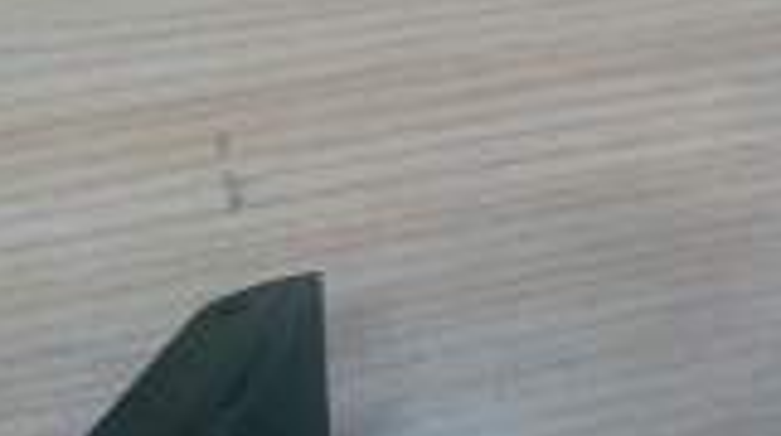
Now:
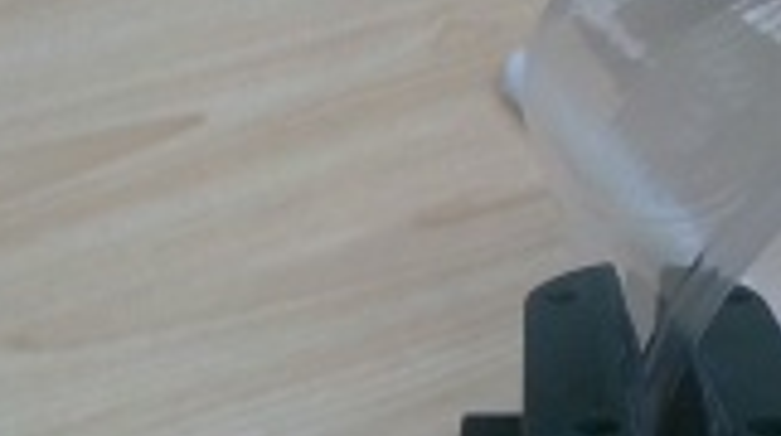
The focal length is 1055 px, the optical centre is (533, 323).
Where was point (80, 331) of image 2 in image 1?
out of view
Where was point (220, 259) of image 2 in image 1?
out of view
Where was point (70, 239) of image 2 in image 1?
out of view
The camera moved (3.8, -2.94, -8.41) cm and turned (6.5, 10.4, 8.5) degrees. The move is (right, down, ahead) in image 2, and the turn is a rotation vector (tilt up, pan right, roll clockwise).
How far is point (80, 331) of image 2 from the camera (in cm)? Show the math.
Same point in image 1: out of view, so can't triangulate
Estimated depth ~ 22.2 cm
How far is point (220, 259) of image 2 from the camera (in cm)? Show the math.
Same point in image 1: out of view, so can't triangulate
Estimated depth ~ 23.6 cm
